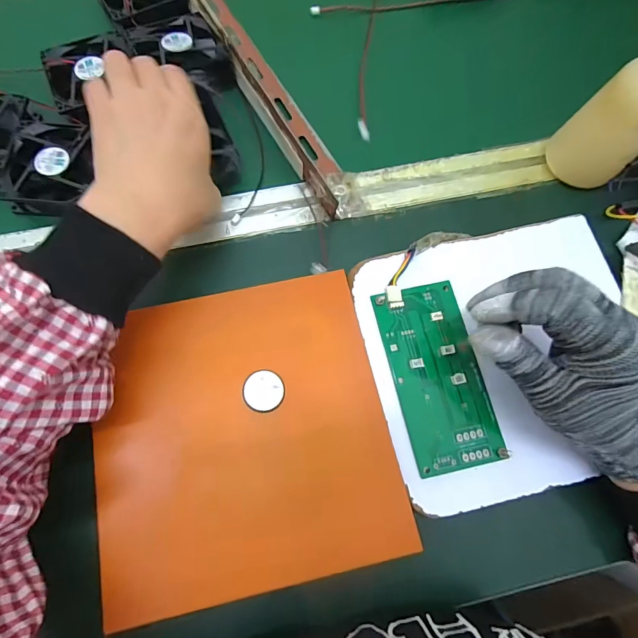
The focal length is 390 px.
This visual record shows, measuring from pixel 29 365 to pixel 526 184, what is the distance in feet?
1.347

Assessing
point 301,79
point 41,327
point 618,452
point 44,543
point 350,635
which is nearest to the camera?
point 41,327

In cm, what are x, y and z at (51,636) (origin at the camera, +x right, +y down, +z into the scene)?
(-22.9, 27.0, 32.9)

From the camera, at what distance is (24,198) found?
313mm

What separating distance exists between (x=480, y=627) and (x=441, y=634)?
0.072 feet

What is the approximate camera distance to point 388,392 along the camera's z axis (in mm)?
296

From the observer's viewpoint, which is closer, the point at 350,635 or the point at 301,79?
the point at 350,635

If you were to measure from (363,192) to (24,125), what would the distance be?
0.305m

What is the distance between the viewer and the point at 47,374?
18.5 cm

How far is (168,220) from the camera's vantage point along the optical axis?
23.5 cm

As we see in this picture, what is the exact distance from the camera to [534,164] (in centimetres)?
38.4

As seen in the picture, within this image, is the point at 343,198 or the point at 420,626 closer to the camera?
the point at 420,626

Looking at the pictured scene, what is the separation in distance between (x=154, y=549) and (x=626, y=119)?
0.453 metres

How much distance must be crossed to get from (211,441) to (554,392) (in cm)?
21.6

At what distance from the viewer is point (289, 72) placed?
1.682 feet

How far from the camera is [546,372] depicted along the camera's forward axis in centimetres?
24.3

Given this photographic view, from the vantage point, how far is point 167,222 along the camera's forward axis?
23.3 cm

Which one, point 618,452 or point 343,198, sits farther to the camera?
point 343,198

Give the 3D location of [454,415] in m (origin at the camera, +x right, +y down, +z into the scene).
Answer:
(0.096, 0.069, 0.295)

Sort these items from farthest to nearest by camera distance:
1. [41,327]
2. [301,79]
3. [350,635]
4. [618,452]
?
[301,79], [618,452], [350,635], [41,327]

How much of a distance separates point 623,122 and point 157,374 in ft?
1.289

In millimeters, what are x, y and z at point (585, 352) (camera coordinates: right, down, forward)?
(144, 18, 228)

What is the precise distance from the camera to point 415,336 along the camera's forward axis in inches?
12.10
